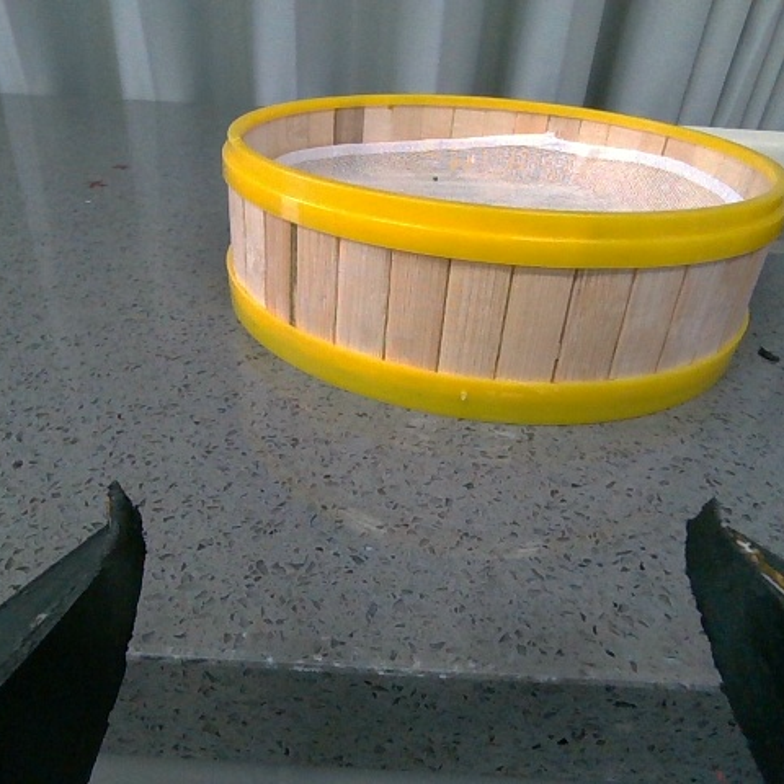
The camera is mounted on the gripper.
How far in the gripper's pointing direction does the yellow-rimmed wooden steamer basket at 443,306 lie beyond the fingertips?
Options: 6.9 centimetres | 3.0 centimetres | 4.5 centimetres | 10.6 centimetres
10.6 centimetres

Which way is the yellow-rimmed wooden steamer basket at 443,306, left or right of the gripper jaws?
Options: left | right
right

